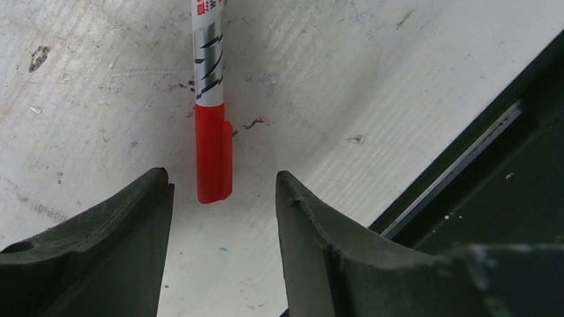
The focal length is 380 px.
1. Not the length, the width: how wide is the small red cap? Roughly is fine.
13 mm.
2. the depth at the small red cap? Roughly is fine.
139 mm.
